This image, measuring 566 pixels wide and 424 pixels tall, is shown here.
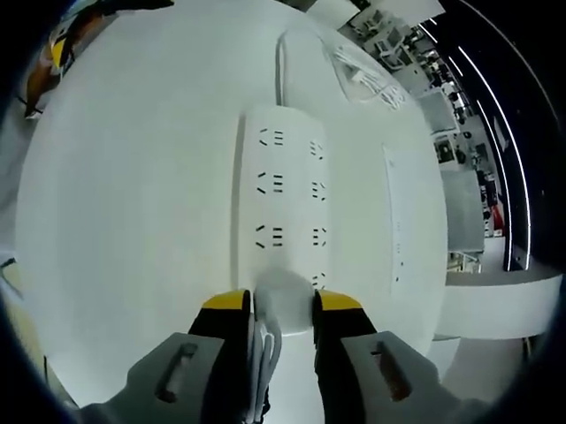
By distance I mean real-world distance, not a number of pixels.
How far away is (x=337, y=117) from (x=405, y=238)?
0.898 feet

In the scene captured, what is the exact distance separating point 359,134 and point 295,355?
342 millimetres

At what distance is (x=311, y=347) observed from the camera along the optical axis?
187 millimetres

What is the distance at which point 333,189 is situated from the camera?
0.231 meters

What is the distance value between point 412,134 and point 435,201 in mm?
246

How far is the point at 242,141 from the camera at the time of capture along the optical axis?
0.179 metres

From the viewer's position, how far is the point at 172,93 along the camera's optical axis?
5.77 inches

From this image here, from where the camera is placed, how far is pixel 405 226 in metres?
0.328

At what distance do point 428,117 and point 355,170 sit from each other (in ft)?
5.507

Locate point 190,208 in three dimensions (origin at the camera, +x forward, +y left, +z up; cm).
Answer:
(14.9, 7.9, 0.2)

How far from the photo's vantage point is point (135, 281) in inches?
4.65

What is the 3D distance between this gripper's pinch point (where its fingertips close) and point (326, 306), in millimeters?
40

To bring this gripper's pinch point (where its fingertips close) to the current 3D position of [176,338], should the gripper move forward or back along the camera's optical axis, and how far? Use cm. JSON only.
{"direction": "back", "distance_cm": 7.2}

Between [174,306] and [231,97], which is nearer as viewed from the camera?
[174,306]

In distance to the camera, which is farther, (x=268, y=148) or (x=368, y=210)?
(x=368, y=210)

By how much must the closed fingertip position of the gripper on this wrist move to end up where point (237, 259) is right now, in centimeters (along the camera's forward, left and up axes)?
(3.3, 5.1, 1.2)

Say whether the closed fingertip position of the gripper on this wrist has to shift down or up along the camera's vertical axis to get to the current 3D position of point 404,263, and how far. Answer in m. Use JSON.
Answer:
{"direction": "down", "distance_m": 0.054}

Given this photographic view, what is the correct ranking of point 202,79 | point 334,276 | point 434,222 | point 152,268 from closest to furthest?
point 152,268, point 202,79, point 334,276, point 434,222

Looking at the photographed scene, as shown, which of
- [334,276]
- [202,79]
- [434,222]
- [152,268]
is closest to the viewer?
[152,268]

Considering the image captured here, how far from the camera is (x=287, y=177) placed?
0.530ft

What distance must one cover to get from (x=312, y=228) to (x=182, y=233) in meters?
0.115

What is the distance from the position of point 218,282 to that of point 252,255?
0.046 metres

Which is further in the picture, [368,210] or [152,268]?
[368,210]

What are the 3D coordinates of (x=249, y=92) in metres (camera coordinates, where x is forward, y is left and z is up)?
(0.190, 0.039, 0.142)

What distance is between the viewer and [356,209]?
0.817 ft

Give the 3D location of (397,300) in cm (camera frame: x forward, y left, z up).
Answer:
(29.7, -23.6, -18.5)

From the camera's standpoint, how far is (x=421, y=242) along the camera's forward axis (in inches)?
14.81
